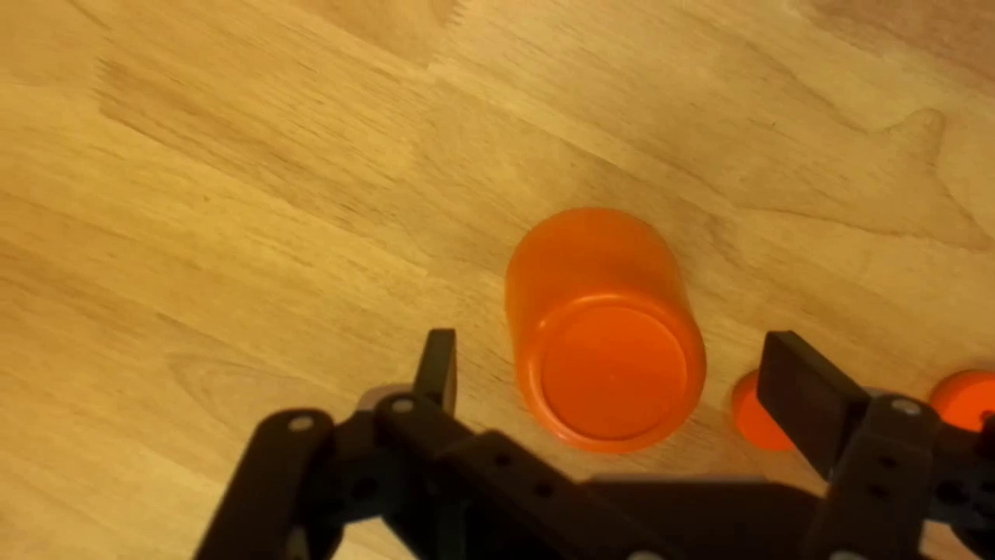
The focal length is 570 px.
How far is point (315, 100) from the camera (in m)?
0.236
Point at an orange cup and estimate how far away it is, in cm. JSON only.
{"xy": [606, 337], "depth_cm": 16.0}
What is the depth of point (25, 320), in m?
0.278
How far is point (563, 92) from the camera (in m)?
0.227
